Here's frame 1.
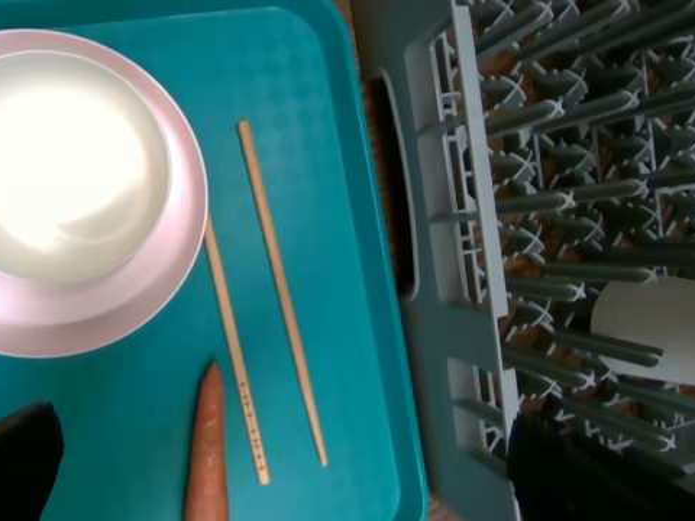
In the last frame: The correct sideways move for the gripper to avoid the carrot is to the right.
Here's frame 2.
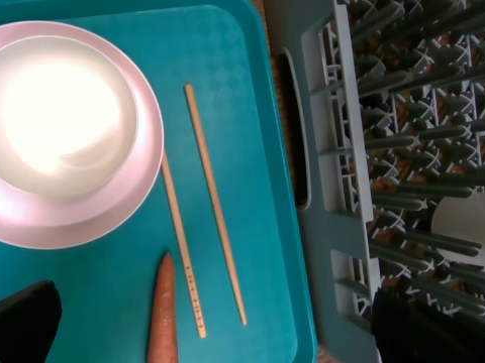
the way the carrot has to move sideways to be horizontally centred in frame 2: right.
